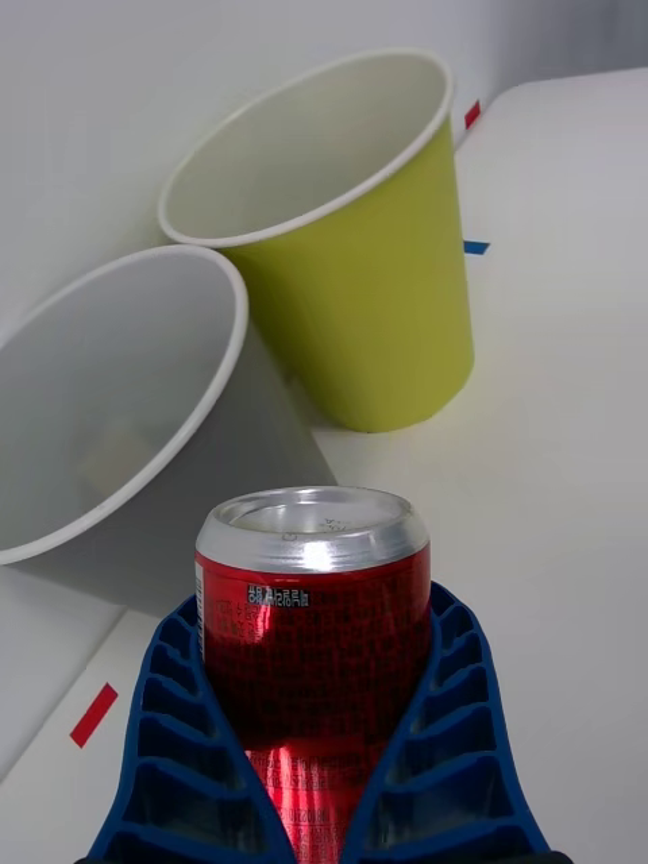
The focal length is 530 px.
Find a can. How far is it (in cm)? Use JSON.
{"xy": [316, 631], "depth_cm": 10.2}
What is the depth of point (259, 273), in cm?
32.2
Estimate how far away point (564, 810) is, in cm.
27.8
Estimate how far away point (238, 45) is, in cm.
40.6
